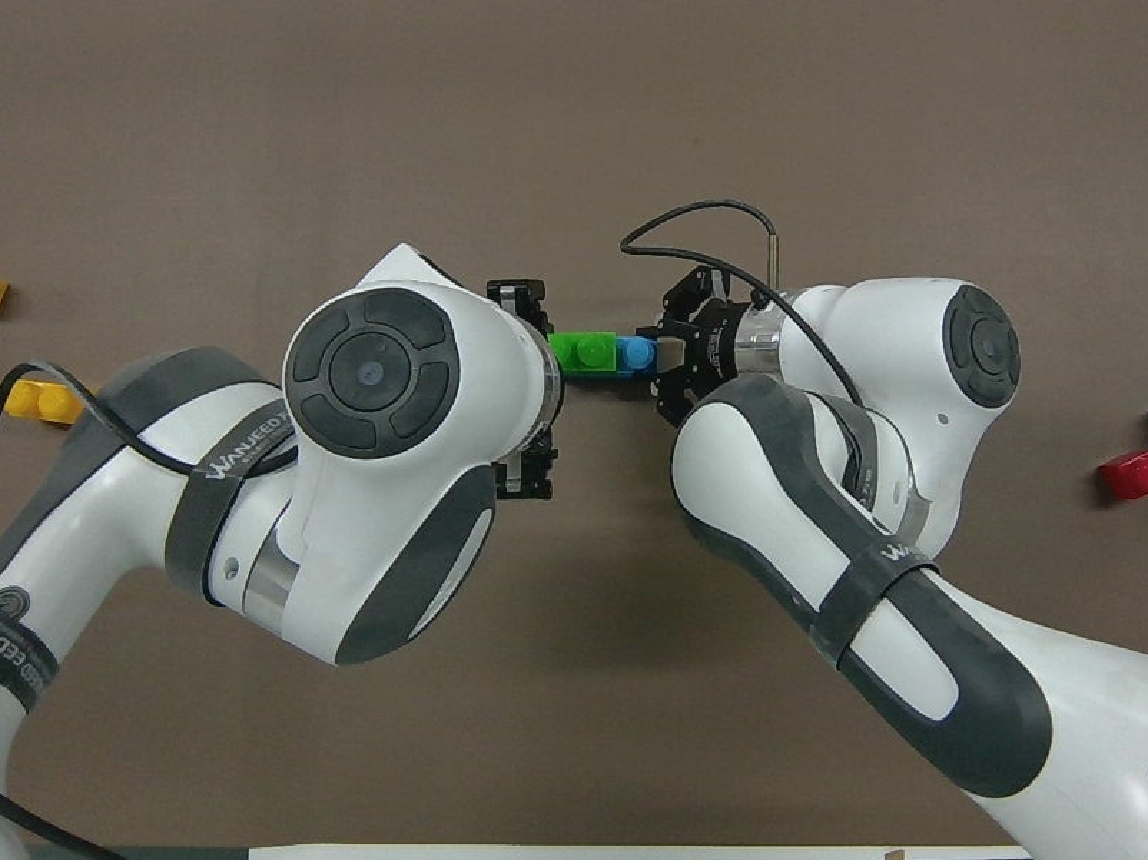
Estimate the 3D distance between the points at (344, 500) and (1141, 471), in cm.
65.3
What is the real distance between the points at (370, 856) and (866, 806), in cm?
41.4
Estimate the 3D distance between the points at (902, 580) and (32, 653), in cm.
35.9
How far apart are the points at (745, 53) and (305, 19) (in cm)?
39.9
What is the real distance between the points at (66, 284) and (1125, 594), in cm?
96.3
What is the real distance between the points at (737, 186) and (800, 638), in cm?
39.7
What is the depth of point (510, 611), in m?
0.837
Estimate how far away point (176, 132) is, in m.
0.880
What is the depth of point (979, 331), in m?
0.541
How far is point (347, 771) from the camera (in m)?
0.816
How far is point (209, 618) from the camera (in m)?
0.822
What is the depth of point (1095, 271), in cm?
87.1
